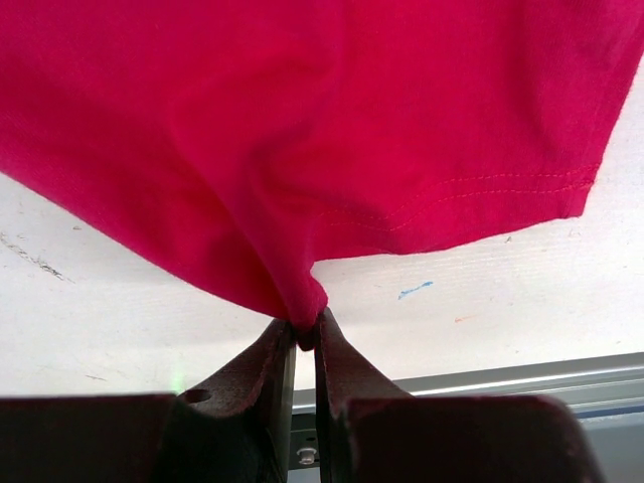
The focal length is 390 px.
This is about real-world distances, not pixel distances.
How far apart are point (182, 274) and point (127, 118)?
0.054 m

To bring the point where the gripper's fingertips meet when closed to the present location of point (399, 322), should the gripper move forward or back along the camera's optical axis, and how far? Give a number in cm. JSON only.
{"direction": "forward", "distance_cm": 3.8}

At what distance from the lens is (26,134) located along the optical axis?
102 millimetres

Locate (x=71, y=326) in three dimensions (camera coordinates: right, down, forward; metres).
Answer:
(-0.111, 0.035, 0.168)

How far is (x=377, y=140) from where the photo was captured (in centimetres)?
11.6

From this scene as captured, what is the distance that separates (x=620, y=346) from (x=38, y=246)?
28.9cm

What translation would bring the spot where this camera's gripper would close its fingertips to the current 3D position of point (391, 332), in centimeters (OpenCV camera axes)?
(3.9, 1.8, 4.3)

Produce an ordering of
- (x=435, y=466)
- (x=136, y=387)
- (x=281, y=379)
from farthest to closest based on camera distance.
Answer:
(x=136, y=387), (x=281, y=379), (x=435, y=466)

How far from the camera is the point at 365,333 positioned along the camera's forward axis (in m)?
0.190

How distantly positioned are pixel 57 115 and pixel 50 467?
0.330 ft

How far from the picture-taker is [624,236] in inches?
6.22

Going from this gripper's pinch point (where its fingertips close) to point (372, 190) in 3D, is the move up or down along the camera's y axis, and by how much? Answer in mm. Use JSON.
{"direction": "up", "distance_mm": 42}

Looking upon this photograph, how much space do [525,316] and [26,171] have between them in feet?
0.680

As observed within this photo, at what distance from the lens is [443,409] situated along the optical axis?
0.108ft

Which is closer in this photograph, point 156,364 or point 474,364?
point 156,364

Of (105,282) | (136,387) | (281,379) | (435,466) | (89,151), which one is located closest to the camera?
(435,466)

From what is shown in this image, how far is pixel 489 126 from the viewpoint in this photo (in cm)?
11.6

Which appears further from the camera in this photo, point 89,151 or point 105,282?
point 105,282

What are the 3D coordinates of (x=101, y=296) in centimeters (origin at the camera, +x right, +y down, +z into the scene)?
(-9.1, 2.1, 15.6)

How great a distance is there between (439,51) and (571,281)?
5.04 inches

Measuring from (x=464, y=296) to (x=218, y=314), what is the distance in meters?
0.109

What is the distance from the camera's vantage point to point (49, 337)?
6.78 inches

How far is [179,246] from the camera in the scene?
12.8 centimetres

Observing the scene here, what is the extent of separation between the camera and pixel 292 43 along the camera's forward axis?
3.71 inches

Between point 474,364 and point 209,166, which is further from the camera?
point 474,364

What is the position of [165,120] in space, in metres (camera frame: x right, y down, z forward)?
(-0.043, -0.033, 0.103)

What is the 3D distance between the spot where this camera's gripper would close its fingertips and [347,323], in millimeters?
41
